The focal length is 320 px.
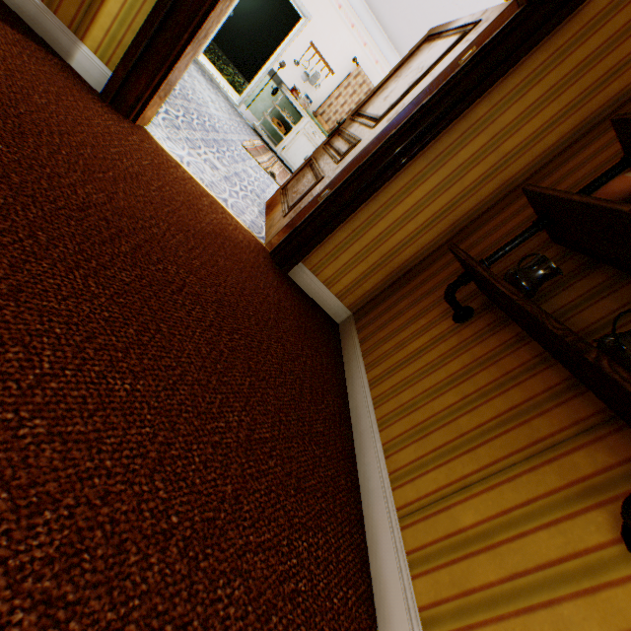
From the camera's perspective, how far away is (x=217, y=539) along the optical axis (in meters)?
0.85

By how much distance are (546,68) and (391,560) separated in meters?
2.87

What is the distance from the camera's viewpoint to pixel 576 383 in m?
1.16

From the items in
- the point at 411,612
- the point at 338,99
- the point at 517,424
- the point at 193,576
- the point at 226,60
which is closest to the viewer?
the point at 193,576

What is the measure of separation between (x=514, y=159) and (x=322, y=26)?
6.57 m

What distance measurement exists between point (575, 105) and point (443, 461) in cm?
245

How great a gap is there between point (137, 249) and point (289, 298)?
3.79ft

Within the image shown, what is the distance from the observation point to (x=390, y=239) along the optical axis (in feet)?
8.26

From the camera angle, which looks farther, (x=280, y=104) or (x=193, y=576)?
(x=280, y=104)

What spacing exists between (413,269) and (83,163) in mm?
2214

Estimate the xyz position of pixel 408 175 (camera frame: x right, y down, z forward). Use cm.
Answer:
(68, -102, 229)

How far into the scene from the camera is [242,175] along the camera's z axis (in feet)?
11.7

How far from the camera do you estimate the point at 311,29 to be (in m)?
6.52

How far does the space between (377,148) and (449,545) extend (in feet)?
7.60

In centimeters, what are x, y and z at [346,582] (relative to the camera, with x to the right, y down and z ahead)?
(11, 93, 110)

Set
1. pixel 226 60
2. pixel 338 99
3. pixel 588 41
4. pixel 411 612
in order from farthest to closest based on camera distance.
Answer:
pixel 226 60 → pixel 338 99 → pixel 588 41 → pixel 411 612

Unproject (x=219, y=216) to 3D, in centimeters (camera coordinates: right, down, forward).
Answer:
(-70, -72, 230)

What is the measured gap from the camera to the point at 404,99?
230cm

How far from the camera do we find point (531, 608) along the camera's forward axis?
862 millimetres

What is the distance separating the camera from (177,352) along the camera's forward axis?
117 cm

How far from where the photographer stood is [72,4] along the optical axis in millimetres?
1851

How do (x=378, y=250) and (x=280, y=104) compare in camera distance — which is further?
(x=280, y=104)
